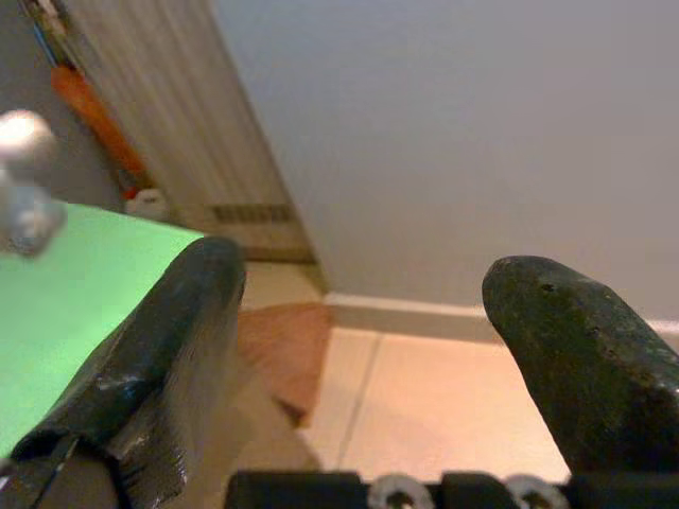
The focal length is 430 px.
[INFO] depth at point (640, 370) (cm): 5.9
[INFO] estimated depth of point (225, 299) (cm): 8.2
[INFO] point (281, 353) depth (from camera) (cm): 93.3
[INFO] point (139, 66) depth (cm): 81.4
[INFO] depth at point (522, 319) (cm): 8.5
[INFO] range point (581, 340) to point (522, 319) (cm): 1.7
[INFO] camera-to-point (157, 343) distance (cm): 6.1
